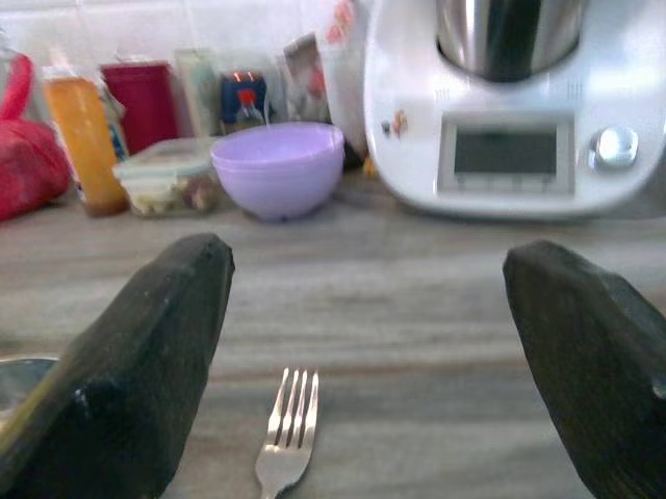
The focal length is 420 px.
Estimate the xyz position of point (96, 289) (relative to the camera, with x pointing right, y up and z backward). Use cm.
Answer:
(-19.3, -3.7, -34.5)

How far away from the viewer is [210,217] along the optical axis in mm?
479

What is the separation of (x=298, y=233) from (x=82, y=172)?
0.267 meters

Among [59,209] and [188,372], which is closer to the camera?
[188,372]

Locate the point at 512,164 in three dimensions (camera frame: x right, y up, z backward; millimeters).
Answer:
(169, 75, -398)

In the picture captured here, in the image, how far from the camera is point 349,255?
373mm

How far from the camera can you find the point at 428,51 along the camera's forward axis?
1.501 ft

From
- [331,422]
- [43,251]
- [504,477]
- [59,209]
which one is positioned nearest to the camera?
[504,477]

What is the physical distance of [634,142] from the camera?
1.215ft

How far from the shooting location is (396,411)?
8.37 inches

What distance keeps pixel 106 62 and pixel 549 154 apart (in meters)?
0.696

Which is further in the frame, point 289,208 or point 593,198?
point 289,208

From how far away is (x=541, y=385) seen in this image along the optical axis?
0.086 metres

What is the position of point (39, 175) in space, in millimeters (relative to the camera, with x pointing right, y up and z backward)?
(-368, 86, -530)

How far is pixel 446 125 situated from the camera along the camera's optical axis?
42.5 centimetres

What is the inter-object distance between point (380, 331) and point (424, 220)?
188mm

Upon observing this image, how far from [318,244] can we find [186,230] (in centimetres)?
15.4

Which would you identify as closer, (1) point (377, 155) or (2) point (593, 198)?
(2) point (593, 198)

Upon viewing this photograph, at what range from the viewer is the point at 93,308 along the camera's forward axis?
1.048ft

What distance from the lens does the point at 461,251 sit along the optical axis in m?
0.368

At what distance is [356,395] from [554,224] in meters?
0.283

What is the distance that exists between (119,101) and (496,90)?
0.542 metres

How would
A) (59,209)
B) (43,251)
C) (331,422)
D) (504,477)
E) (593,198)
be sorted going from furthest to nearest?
(59,209) → (43,251) → (593,198) → (331,422) → (504,477)
